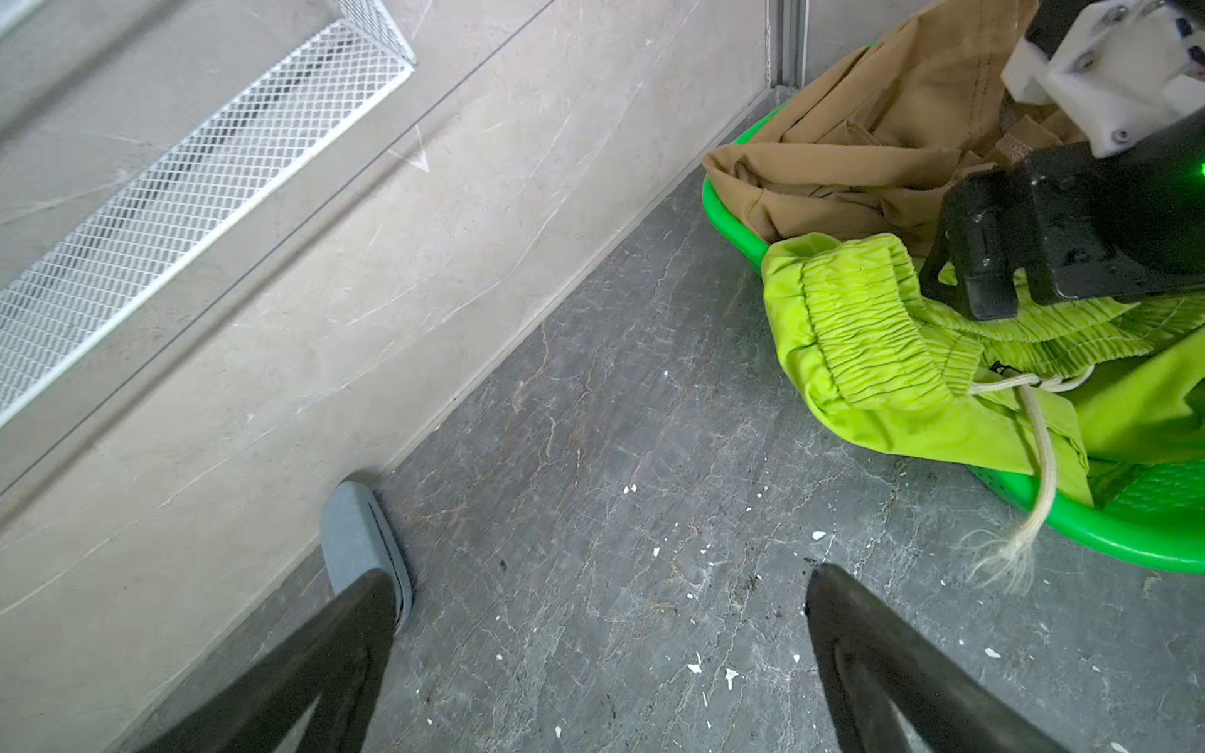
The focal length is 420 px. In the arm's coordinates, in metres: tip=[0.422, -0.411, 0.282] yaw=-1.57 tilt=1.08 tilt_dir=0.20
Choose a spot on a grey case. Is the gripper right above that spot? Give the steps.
Grey case: at (354, 529)
Where the gripper would land: (727, 634)
Gap right in the picture ~ -0.339 m
Gap up in the picture ~ 0.087 m
Picture right, in the arm's axes = (cos(yaw), sin(yaw)) = (cos(-1.57), sin(-1.57)) = (0.001, -1.000)
Picture up, in the arm's axes = (-sin(yaw), cos(yaw)) = (1.000, 0.001)
Move = gap right * picture right + gap up * picture up = -0.339 * (0.001, -1.000) + 0.087 * (1.000, 0.001) = (0.087, 0.339) m
New position = tip + move = (0.422, -0.411) + (0.087, 0.339) = (0.509, -0.072) m
Length of the move = sqrt(0.087**2 + 0.339**2) = 0.350 m
Lined up (within 0.02 m)? 0.350 >= 0.02, so no
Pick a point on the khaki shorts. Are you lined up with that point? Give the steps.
Khaki shorts: at (866, 132)
Where the gripper would land: (727, 634)
Gap right in the picture ~ 0.178 m
Gap up in the picture ~ 0.329 m
Picture right, in the arm's axes = (cos(yaw), sin(yaw)) = (cos(-1.57), sin(-1.57)) = (0.001, -1.000)
Picture up, in the arm's axes = (-sin(yaw), cos(yaw)) = (1.000, 0.001)
Move = gap right * picture right + gap up * picture up = 0.178 * (0.001, -1.000) + 0.329 * (1.000, 0.001) = (0.329, -0.178) m
New position = tip + move = (0.422, -0.411) + (0.329, -0.178) = (0.751, -0.589) m
Length of the move = sqrt(0.329**2 + (-0.178)**2) = 0.374 m
Lined up (within 0.02 m)? 0.374 >= 0.02, so no
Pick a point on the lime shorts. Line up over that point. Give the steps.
Lime shorts: at (866, 338)
Where the gripper would land: (727, 634)
Gap right in the picture ~ 0.111 m
Gap up in the picture ~ 0.127 m
Picture right, in the arm's axes = (cos(yaw), sin(yaw)) = (cos(-1.57), sin(-1.57)) = (0.001, -1.000)
Picture up, in the arm's axes = (-sin(yaw), cos(yaw)) = (1.000, 0.001)
Move = gap right * picture right + gap up * picture up = 0.111 * (0.001, -1.000) + 0.127 * (1.000, 0.001) = (0.127, -0.111) m
New position = tip + move = (0.422, -0.411) + (0.127, -0.111) = (0.549, -0.522) m
Length of the move = sqrt(0.127**2 + (-0.111)**2) = 0.169 m
Already lined up (within 0.02 m)? 0.169 >= 0.02, so no
